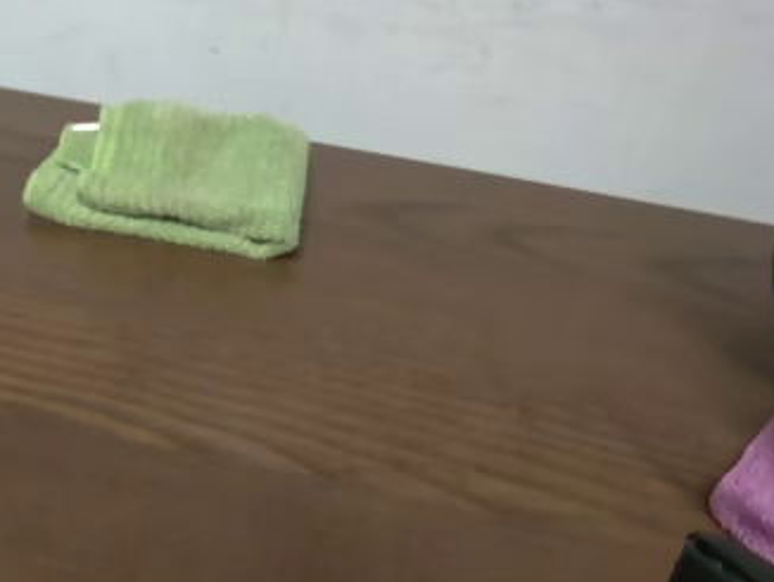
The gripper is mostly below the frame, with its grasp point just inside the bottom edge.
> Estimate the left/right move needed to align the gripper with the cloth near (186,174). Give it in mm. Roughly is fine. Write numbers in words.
Seventy-eight millimetres left
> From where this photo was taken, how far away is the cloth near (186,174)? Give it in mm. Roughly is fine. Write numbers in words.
Four hundred eighty-two millimetres
